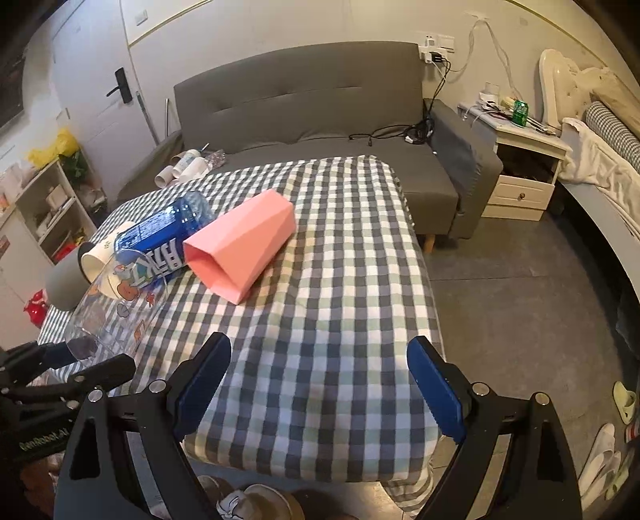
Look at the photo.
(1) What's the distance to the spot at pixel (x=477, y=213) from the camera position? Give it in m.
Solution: Roughly 0.632 metres.
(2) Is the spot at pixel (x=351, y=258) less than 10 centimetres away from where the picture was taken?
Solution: no
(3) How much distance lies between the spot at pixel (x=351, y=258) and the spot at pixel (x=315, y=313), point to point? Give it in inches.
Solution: approx 2.5 inches
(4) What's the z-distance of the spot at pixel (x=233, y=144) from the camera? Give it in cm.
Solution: That's 100.8 centimetres.
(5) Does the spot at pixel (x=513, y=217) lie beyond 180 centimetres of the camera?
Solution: no
